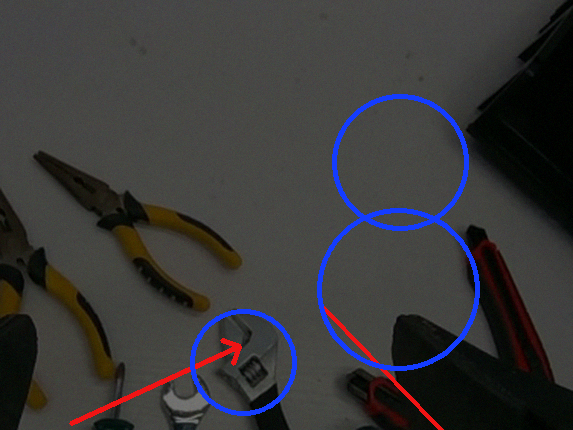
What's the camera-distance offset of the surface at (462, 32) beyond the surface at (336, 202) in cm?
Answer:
13.7 cm
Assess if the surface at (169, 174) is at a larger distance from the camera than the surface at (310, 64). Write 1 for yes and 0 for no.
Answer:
0
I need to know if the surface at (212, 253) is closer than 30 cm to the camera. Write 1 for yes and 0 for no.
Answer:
0
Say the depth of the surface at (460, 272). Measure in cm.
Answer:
50.1 cm
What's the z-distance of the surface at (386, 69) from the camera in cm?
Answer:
56.5 cm
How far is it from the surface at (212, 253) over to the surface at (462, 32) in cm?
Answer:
36.5 cm
